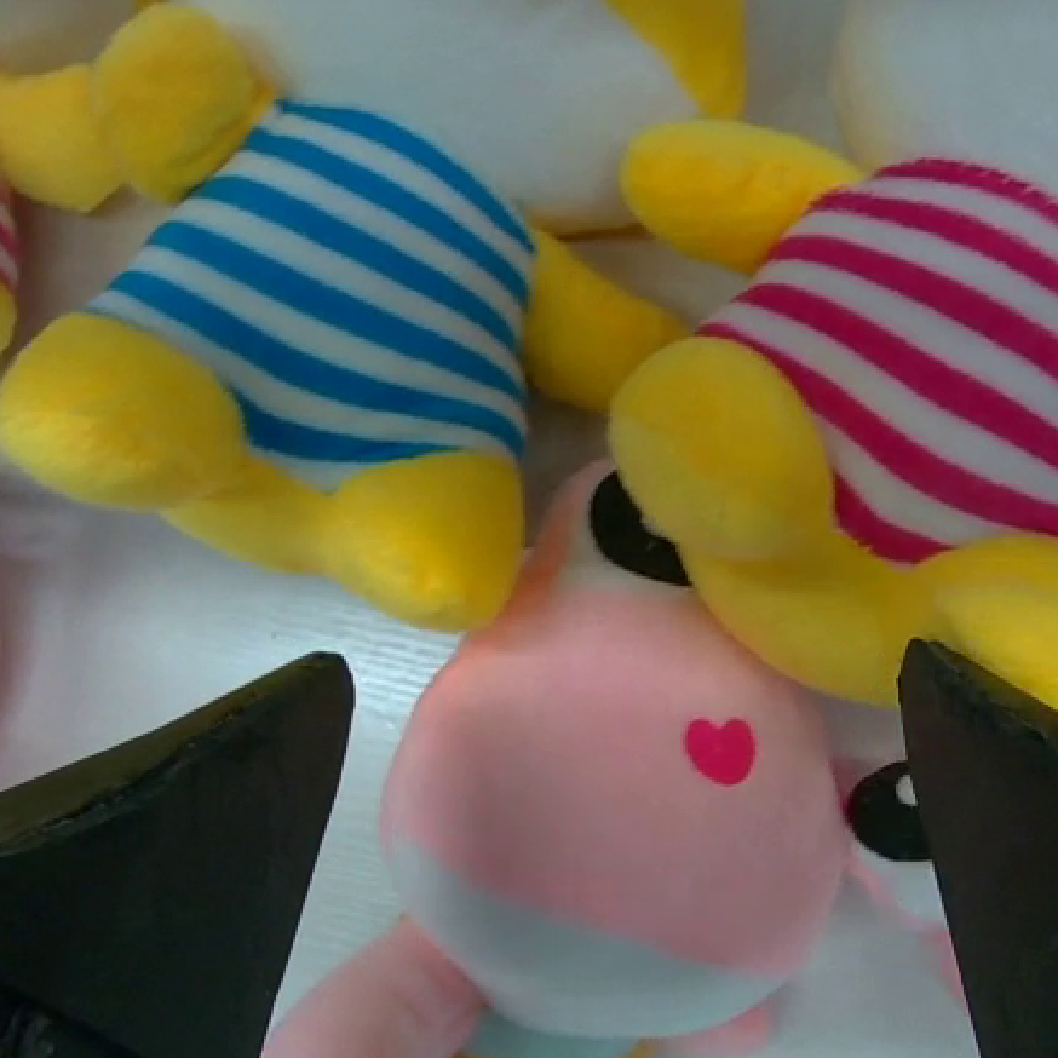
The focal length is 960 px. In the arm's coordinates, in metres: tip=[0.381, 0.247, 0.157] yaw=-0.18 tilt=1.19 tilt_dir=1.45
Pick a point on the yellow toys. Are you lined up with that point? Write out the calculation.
Yellow toys: at (340, 279)
Spot straight below the gripper: (651, 701)
Offset right in the image ≈ -0.049 m
Offset up in the image ≈ 0.069 m
Image right, in the arm's axes = (cos(yaw), sin(yaw)) = (cos(-0.18), sin(-0.18)) = (0.984, -0.179)
Image up, in the arm's axes = (-sin(yaw), cos(yaw)) = (0.179, 0.984)
Move = offset right × image right + offset up × image up = -0.049 × (0.984, -0.179) + 0.069 × (0.179, 0.984) = (-0.036, 0.077) m
Goal = tip + move = (0.381, 0.247) + (-0.036, 0.077) = (0.345, 0.324) m
Distance to move = √((-0.036)² + 0.077²) = 0.085 m
Lined up (within 0.02 m)? 0.085 ≥ 0.02, so no
